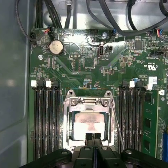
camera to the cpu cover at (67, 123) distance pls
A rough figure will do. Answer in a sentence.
The distance from the camera to the cpu cover at (67, 123) comes out to 20 centimetres.

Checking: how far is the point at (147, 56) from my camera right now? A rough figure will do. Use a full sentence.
The photo places the point at (147, 56) at a depth of 21 centimetres.

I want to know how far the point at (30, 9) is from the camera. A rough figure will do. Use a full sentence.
The camera is separated from the point at (30, 9) by 21 centimetres.

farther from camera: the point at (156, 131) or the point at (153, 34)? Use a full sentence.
Measured from the camera, the farther of the point at (156, 131) and the point at (153, 34) is the point at (153, 34).

